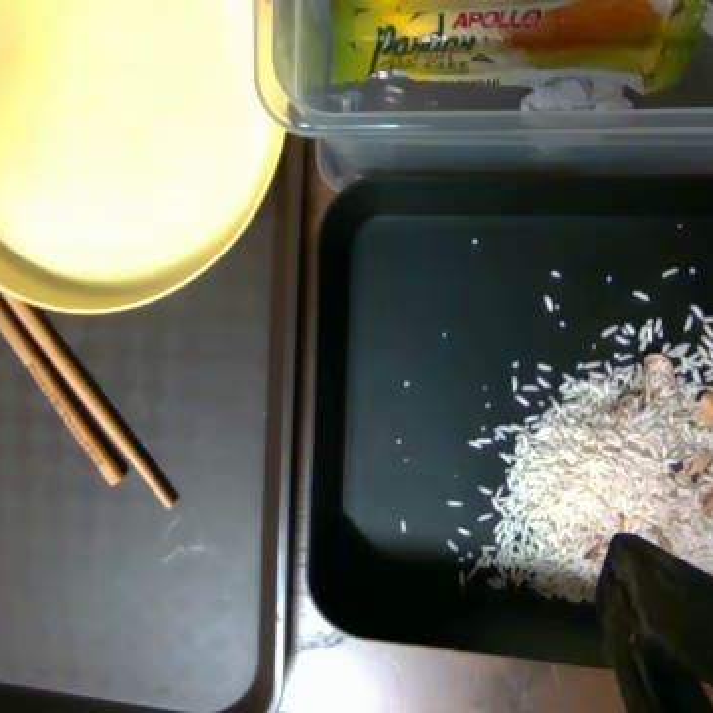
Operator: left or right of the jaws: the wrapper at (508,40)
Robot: right
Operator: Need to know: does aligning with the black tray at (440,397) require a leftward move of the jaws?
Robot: No
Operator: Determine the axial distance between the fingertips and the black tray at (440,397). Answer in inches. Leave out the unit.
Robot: 7.2
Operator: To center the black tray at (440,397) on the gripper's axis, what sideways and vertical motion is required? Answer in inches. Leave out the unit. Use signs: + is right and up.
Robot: 2.9, -2.6
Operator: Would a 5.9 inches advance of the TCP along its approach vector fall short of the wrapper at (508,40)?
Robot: Yes
